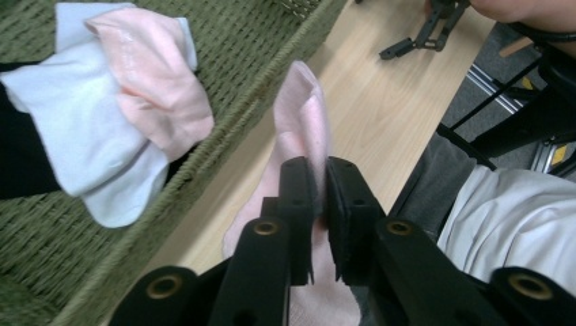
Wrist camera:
The basket wall @ (258, 61) is how far from the white cloth @ (87, 148) in centimetres? -> 18.8
Between the basket wall @ (258, 61) and the white cloth @ (87, 148), which is nearer the lens? -> white cloth
distance from camera to the point at (328, 16) in centimetres? -> 26.1
What's the front-to-back distance from the point at (542, 265) to the point at (428, 148), relative to the camera in centimetres? -> 12.3
Please compare the point at (166, 110) and the point at (522, 137) and say which is nearer to the camera. -> point at (166, 110)
The point at (561, 179) is how far from the camera in centimetres? -> 42.5
What's the straight distance from the point at (561, 179) over to the point at (428, 148) in centimetres? -> 18.9
Give me the range from the camera to the point at (374, 121). Give it in centimetres. -> 36.0
